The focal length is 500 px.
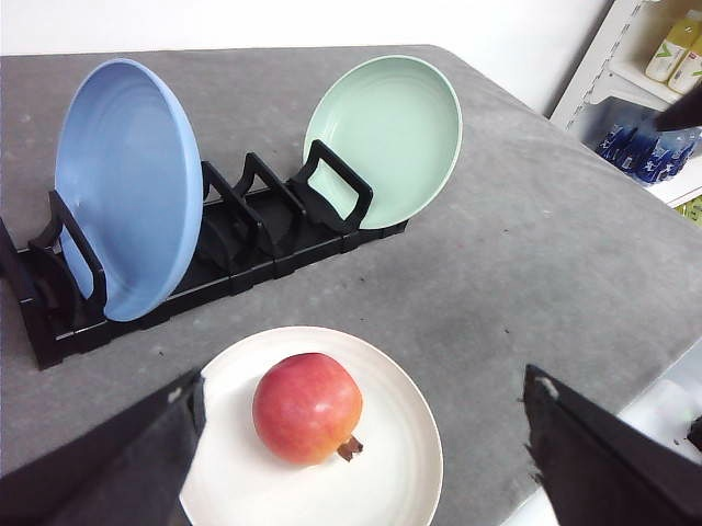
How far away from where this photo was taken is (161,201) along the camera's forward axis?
40.2cm

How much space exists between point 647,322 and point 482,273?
22.0 cm

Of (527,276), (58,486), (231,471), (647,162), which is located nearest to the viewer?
(58,486)

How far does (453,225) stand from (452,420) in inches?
11.44

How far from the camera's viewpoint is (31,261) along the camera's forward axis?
17.16 inches

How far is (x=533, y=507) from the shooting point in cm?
41.5

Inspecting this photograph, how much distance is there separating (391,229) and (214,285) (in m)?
0.23

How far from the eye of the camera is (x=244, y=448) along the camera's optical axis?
14.75 inches

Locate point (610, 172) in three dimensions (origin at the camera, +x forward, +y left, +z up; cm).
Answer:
(91.0, -44.6, 16.3)

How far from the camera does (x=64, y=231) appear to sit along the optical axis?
44.1cm

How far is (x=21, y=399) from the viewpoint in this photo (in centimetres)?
36.5

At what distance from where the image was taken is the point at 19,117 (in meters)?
0.58

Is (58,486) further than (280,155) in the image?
No

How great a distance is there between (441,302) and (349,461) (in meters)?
0.22

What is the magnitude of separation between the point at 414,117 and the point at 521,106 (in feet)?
1.80

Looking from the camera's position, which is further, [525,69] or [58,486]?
[525,69]

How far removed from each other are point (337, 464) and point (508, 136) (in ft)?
2.33

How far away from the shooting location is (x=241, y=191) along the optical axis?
0.55m

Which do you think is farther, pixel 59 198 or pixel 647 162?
pixel 647 162

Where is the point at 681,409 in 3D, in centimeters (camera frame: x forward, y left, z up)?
(53.4, -33.8, -15.8)

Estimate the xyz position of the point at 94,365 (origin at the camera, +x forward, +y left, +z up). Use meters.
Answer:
(0.398, 0.215, -0.082)

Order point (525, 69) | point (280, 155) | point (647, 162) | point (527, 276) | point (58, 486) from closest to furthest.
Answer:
point (58, 486), point (527, 276), point (280, 155), point (525, 69), point (647, 162)

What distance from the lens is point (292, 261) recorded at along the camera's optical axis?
0.52 meters
